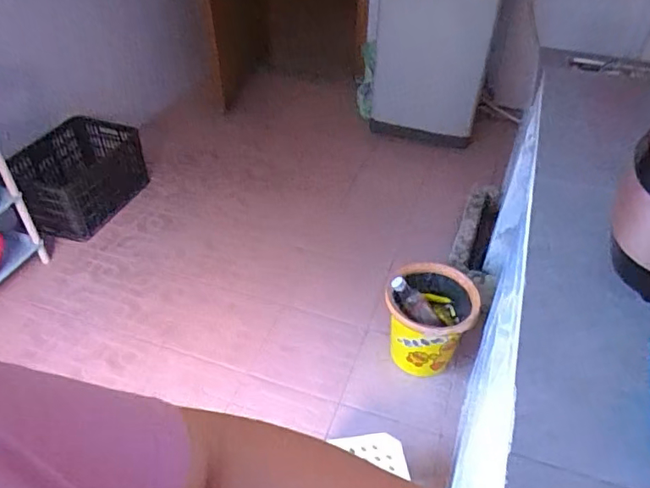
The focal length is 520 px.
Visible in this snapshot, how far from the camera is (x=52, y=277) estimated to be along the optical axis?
170.3 cm

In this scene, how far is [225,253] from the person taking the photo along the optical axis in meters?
1.856

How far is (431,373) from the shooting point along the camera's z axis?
4.865ft

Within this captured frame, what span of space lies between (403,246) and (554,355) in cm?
115.5

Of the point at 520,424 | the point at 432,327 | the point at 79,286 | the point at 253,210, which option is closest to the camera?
the point at 520,424

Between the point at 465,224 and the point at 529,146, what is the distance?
475 mm

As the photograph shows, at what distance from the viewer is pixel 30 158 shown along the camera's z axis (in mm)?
1825

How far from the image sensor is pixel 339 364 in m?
1.524

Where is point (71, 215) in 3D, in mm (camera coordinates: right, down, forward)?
(-869, -97, 1782)

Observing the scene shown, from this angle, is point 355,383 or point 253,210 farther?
point 253,210

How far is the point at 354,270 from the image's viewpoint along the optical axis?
1.839m

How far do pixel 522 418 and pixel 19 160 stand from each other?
1829mm

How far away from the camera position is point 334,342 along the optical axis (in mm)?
1560

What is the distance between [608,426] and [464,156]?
5.251 ft

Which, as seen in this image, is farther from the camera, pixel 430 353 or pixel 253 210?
pixel 253 210

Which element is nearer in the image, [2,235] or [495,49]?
[2,235]

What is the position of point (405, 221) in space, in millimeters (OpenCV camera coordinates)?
(303, -84, 1943)

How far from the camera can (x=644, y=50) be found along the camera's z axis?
2149mm

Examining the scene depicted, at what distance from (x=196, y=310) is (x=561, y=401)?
1206mm

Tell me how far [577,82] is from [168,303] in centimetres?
141.5

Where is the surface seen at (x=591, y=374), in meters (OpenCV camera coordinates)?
(0.348, 0.171, 0.677)

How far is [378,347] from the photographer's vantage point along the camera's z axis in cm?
153.8

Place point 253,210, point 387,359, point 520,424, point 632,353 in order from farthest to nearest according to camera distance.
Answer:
point 253,210 → point 387,359 → point 632,353 → point 520,424
